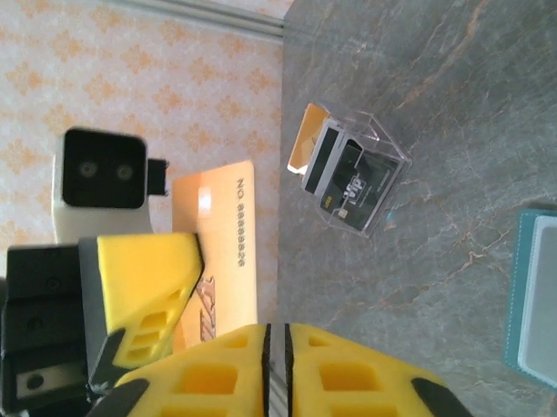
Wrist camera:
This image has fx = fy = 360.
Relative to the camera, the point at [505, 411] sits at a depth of 24 cm.
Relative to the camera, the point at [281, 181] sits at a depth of 68 cm.
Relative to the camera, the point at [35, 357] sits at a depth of 15 cm.
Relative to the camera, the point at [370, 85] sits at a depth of 41 cm.
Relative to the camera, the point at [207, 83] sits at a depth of 74 cm.
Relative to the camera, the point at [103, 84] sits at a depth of 67 cm.
